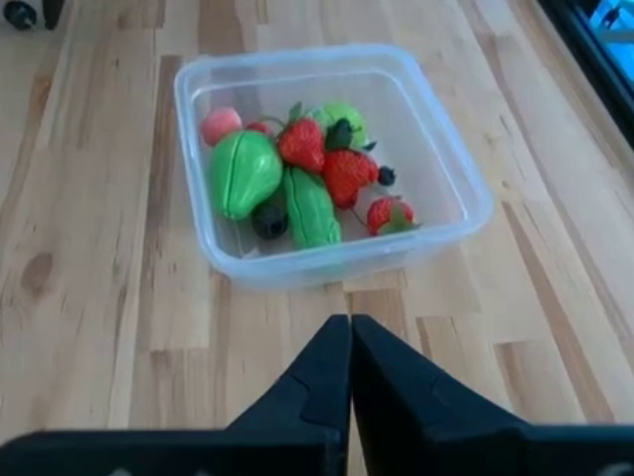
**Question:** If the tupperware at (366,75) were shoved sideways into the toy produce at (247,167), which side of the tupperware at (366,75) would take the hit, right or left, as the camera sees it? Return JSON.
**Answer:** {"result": "left"}

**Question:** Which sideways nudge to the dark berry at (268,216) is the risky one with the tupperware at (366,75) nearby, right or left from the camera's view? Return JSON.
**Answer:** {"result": "right"}

